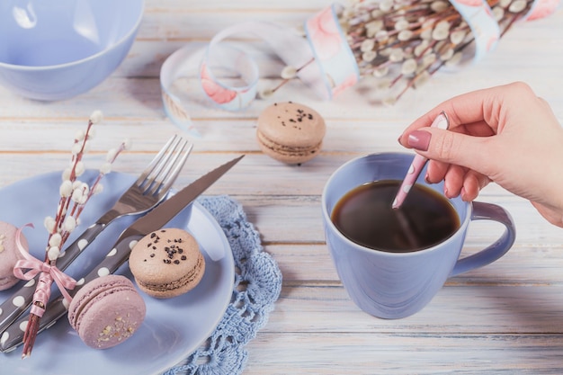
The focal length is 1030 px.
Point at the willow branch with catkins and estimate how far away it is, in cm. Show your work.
Location: (67, 220)
Edge pixels: (22, 357), (101, 112)
Span in the image = sqrt((101 - 22)^2 + (357 - 112)^2) = 257 px
Real span ≈ 16.9 cm
Distance from the camera = focal length * real span / span in the image = 1030 * 16.9 / 257 = 67.7 cm
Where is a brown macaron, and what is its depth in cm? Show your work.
Location: (166, 263)
Edge pixels: (130, 269), (203, 257)
Span in the image = sqrt((203 - 130)^2 + (269 - 257)^2) = 74 px
Real span ≈ 4.7 cm
Distance from the camera = focal length * real span / span in the image = 1030 * 4.7 / 74 = 65.4 cm
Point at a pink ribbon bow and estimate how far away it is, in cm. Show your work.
Location: (43, 278)
Edge pixels: (15, 234), (68, 301)
Span in the image = sqrt((68 - 15)^2 + (301 - 234)^2) = 85 px
Real span ≈ 5.4 cm
Distance from the camera = focal length * real span / span in the image = 1030 * 5.4 / 85 = 65.4 cm
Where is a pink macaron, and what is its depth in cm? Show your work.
Location: (106, 311)
Edge pixels: (75, 330), (138, 292)
Span in the image = sqrt((138 - 75)^2 + (330 - 292)^2) = 74 px
Real span ≈ 4.4 cm
Distance from the camera = focal length * real span / span in the image = 1030 * 4.4 / 74 = 61.2 cm
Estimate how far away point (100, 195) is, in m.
0.725
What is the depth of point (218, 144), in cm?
80.1
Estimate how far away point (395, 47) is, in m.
0.862
